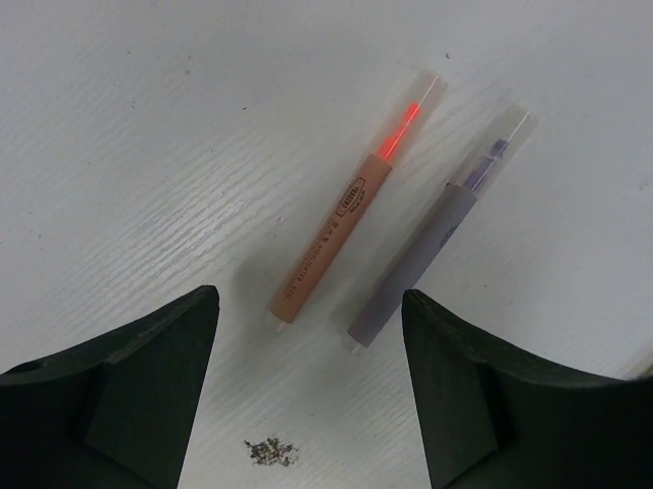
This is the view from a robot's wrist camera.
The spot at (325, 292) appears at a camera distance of 16.9 cm.
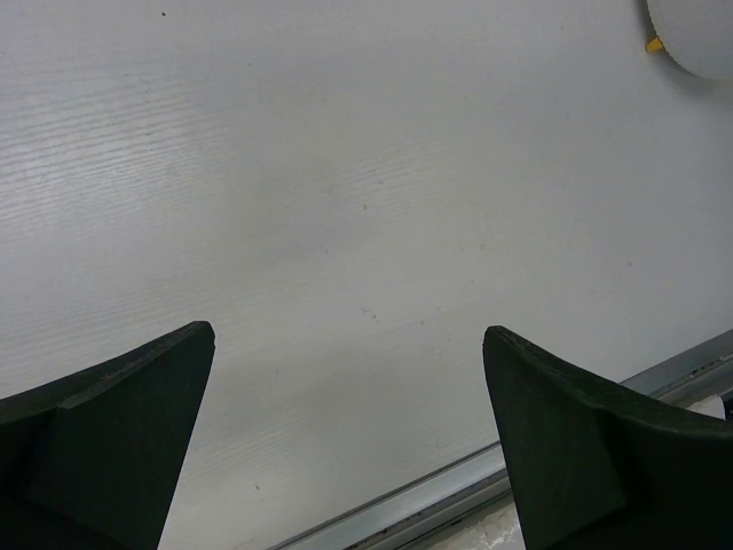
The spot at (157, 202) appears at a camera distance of 26.0 cm.
